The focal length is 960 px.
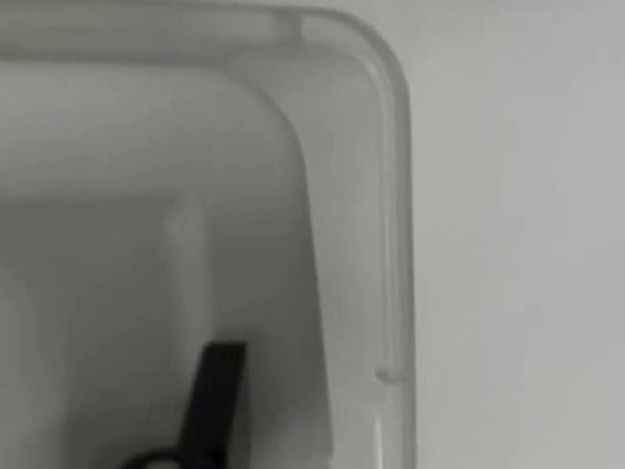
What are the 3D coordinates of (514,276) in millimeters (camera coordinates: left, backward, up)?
(-72, -339, -15)

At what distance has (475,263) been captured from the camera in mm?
330

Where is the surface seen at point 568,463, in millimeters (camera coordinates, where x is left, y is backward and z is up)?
(-97, -358, -87)

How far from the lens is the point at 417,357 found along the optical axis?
0.321 meters

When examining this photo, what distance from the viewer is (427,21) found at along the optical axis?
0.313 metres

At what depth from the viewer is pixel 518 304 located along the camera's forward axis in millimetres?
340

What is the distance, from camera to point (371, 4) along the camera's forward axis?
30.1cm

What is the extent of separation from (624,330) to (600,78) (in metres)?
0.096

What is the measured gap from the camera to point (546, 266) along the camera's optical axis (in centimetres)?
34.6

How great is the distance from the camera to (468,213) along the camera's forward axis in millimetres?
327

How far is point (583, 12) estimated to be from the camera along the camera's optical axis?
34.7 cm

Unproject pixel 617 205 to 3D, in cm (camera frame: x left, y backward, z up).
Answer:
(-11.6, -36.1, 1.1)

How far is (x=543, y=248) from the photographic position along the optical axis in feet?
1.129
